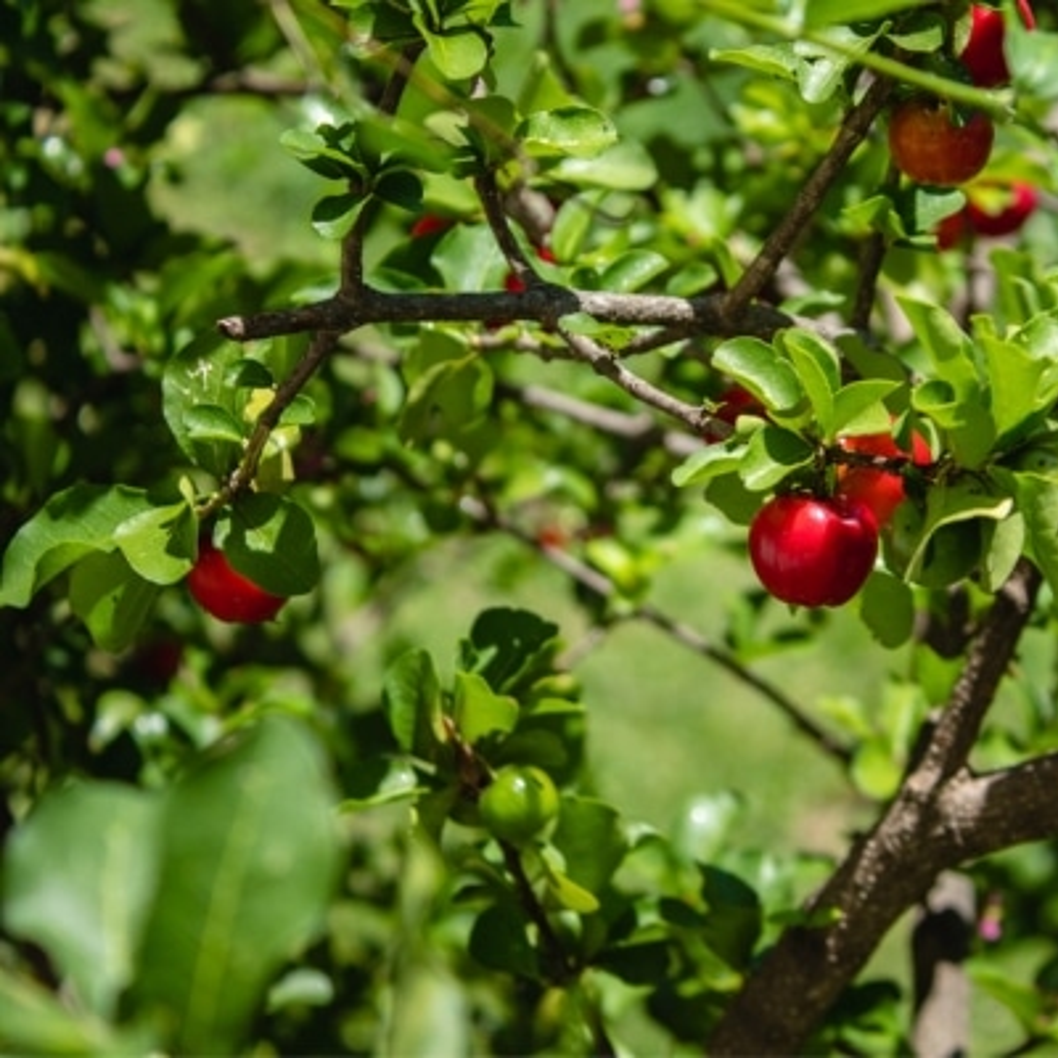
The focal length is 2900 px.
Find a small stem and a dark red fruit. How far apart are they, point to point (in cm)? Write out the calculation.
Small stem: pixel (808, 199), depth ≈ 48.2 cm
Dark red fruit: pixel (813, 548), depth ≈ 47.2 cm
Offset across the image ≈ 5.8 cm
Depth offset = 48.2 - 47.2 = 1.0 cm
Total distance = sqrt(offset across the image^2 + depth offset^2) = sqrt(5.8^2 + 1.0^2) = 5.9 cm
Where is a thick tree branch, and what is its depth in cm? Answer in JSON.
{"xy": [514, 308], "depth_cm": 47.4}
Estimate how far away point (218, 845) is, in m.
0.311
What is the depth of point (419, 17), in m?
0.466
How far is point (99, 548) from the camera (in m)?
0.478
